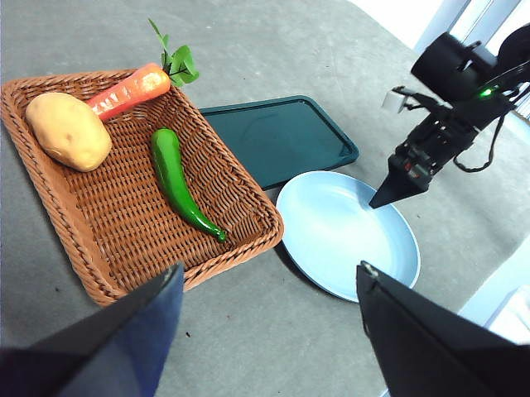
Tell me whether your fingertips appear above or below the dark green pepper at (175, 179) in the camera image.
Below.
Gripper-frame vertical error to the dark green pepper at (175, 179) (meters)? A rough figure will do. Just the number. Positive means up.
-0.05
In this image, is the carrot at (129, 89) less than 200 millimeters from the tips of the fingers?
No.
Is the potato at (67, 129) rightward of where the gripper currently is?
No.
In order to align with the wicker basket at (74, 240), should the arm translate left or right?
left
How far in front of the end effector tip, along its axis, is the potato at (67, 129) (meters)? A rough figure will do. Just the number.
0.25
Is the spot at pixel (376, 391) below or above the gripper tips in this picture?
Below.
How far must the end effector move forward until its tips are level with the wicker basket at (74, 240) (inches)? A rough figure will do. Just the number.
6
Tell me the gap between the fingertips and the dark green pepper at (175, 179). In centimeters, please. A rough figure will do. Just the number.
30
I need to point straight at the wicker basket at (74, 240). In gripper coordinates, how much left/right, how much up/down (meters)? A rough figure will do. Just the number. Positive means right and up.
(-0.16, -0.07)
